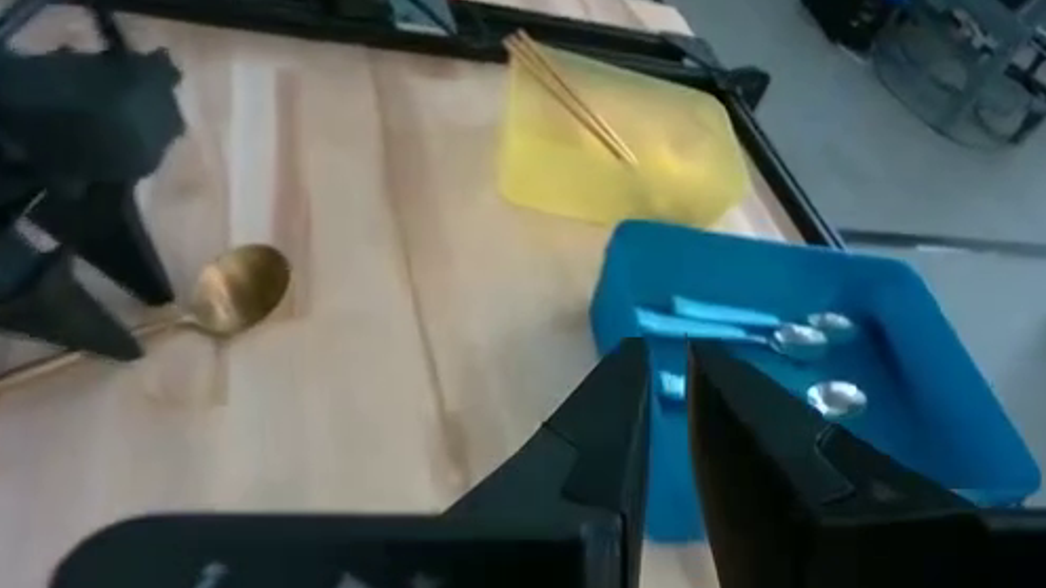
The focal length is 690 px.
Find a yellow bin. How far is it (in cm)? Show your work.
Position in the image: (562, 175)
Edge pixels: (505, 119), (747, 179)
Size in the image = √((747 − 505)² + (179 − 119)²) = 249 px
Physical size ≈ 18.6 cm
Distance = focal length × physical size / size in the image = 690 × 18.6 / 249 = 51.5 cm
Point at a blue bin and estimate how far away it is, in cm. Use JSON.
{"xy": [937, 422], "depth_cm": 48.3}
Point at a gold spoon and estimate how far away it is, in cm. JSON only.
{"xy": [247, 275], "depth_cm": 37.5}
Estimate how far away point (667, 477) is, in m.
0.35
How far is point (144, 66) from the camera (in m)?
0.27
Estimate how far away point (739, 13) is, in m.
3.25
